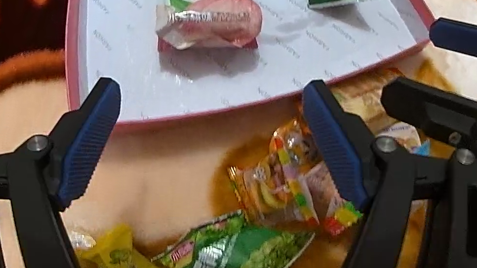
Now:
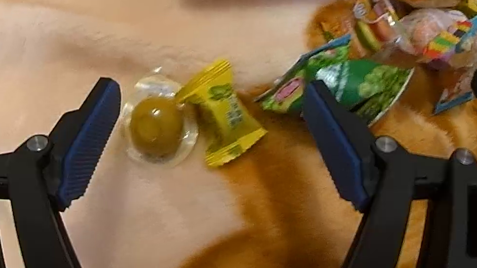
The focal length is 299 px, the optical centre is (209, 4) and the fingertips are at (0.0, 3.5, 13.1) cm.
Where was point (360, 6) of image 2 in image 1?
[262, 169]
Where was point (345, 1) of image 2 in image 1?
[261, 137]
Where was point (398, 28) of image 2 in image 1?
[304, 186]
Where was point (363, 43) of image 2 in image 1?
[262, 202]
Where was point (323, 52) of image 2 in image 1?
[212, 225]
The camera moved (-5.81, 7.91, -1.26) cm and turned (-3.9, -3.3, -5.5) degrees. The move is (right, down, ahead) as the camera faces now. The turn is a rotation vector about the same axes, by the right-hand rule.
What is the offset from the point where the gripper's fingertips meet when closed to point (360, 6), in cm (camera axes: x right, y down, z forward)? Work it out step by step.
Same point in image 1: (262, 169)
Lens distortion: too large to triangulate
Depth by eye ≈ 15.5 cm
Right of the camera ≈ 8.6 cm
Down from the camera ≈ 0.1 cm
Offset = (right, down, depth) − fingertips = (8.6, 0.1, 15.5) − (0.0, 3.5, 13.1) = (8.6, -3.4, 2.4) cm
If I closed now, would that point be between the fingertips? no
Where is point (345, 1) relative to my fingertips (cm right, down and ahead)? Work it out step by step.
Same point in image 1: (261, 137)
Lens distortion: too large to triangulate
Depth by eye ≈ 19.2 cm
Right of the camera ≈ 9.4 cm
Down from the camera ≈ -0.2 cm
Offset = (right, down, depth) − fingertips = (9.4, -0.2, 19.2) − (0.0, 3.5, 13.1) = (9.4, -3.7, 6.1) cm
If I closed now, would that point be between the fingertips? no
